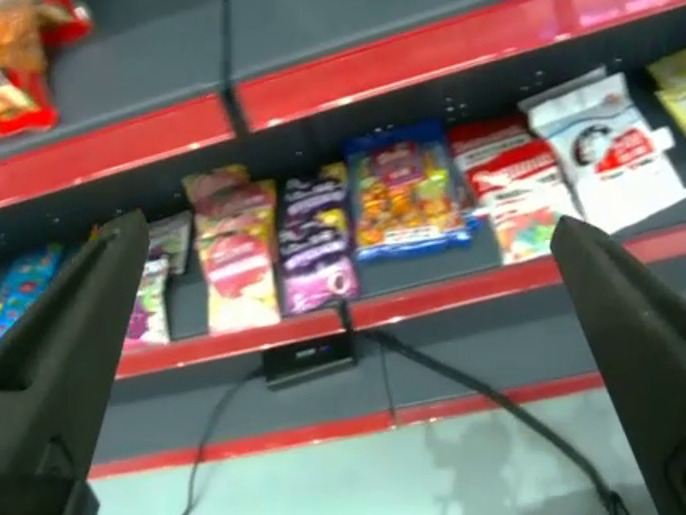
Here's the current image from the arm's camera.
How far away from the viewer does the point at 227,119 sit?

approx. 0.44 meters

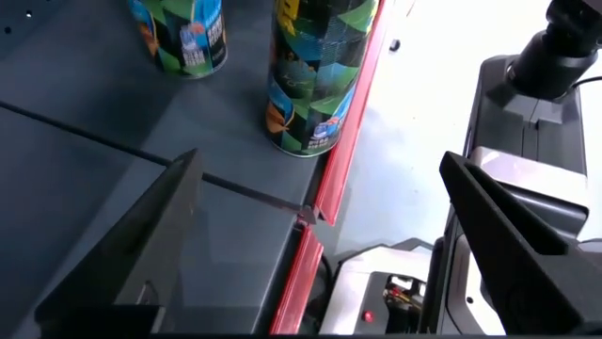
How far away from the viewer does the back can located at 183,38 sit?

approx. 0.24 meters

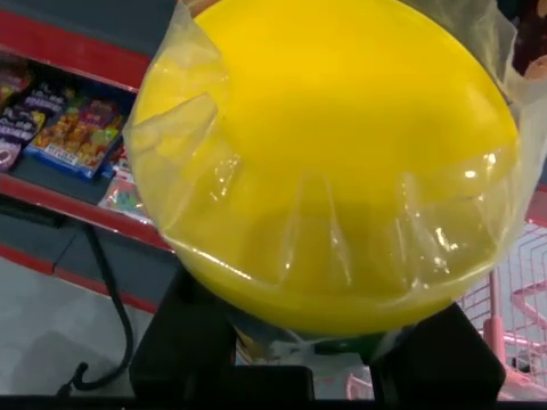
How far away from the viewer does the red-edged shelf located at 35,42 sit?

approx. 0.40 meters

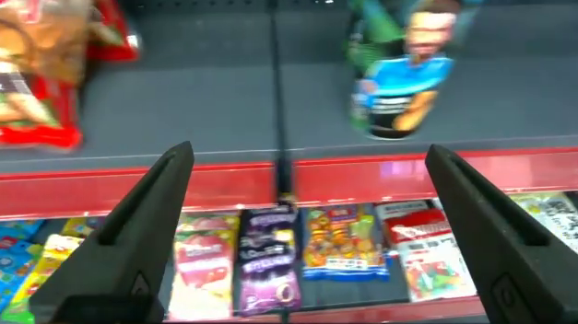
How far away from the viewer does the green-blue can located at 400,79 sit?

approx. 0.21 meters

